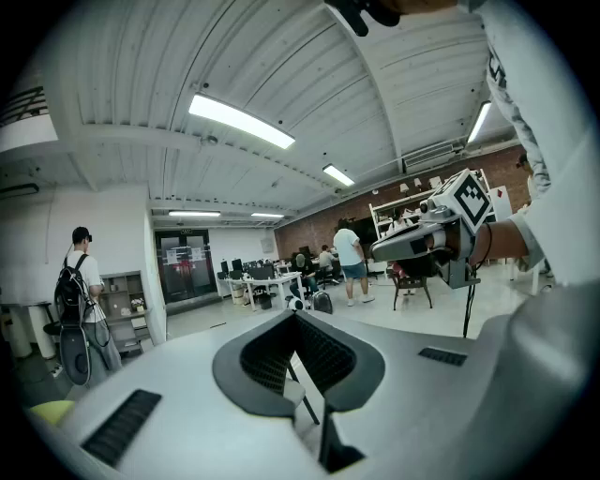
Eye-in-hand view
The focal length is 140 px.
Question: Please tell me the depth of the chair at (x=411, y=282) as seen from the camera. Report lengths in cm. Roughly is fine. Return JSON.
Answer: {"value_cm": 196}

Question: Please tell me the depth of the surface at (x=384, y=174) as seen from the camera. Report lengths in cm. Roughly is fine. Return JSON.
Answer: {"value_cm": 358}

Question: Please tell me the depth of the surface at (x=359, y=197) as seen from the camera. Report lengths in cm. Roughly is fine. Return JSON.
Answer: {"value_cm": 425}

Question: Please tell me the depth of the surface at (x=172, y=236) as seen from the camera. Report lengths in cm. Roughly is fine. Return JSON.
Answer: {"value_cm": 388}

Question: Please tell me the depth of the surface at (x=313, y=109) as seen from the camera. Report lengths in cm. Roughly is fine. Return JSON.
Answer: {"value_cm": 144}

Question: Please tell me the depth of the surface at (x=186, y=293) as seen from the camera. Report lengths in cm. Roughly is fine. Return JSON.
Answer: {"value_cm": 382}

